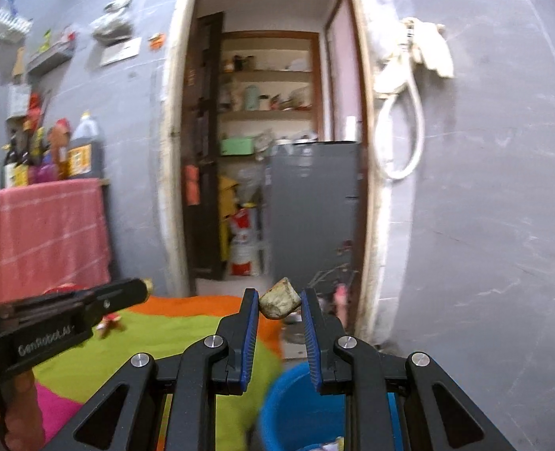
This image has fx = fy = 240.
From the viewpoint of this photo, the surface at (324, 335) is 81 mm away.
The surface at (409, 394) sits 54 mm from the camera.
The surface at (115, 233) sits 720 mm from the camera.
